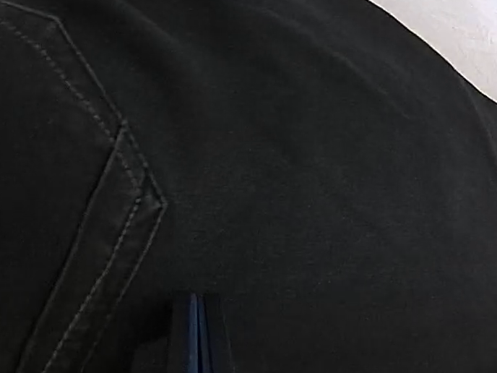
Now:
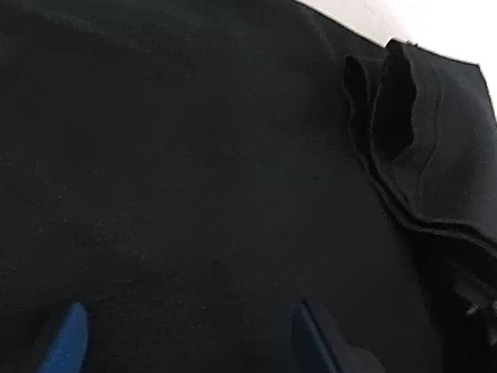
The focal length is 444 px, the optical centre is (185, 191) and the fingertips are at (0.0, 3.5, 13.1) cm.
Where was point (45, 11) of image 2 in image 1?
[329, 53]
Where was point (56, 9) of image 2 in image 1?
[334, 52]
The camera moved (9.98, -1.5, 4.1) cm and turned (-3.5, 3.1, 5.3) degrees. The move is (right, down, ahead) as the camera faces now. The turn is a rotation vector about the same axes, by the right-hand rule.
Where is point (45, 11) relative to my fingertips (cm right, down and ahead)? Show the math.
Match in image 1: (329, 53)
Lens distortion: too large to triangulate
Depth by eye ≈ 14.3 cm
Right of the camera ≈ -4.9 cm
Down from the camera ≈ -6.4 cm
Offset = (right, down, depth) - fingertips = (-4.9, -6.4, 14.3) - (0.0, 3.5, 13.1) = (-4.9, -9.9, 1.2) cm
Between the fingers? no
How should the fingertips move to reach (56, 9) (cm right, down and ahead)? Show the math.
Match in image 1: (334, 52)
Lens distortion: too large to triangulate
Depth by eye ≈ 14.6 cm
Right of the camera ≈ -4.6 cm
Down from the camera ≈ -6.6 cm
Offset = (right, down, depth) - fingertips = (-4.6, -6.6, 14.6) - (0.0, 3.5, 13.1) = (-4.6, -10.1, 1.5) cm
Between the fingers? no
